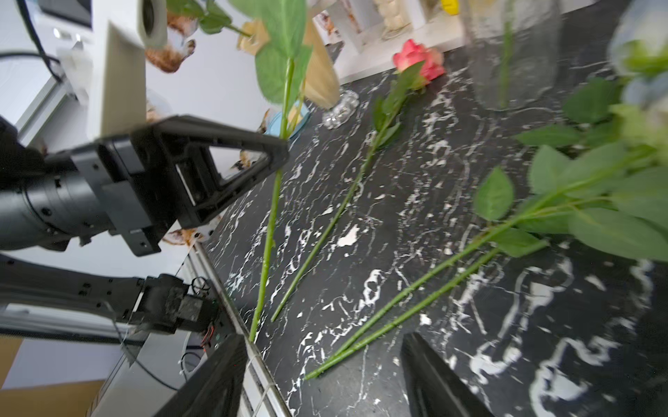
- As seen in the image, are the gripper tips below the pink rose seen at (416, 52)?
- Yes.
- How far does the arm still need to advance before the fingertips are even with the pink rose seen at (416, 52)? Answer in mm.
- Roughly 371 mm.
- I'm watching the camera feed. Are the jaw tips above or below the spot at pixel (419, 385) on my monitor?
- Above.
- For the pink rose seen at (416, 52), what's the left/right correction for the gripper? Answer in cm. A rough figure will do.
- 14 cm to the right.
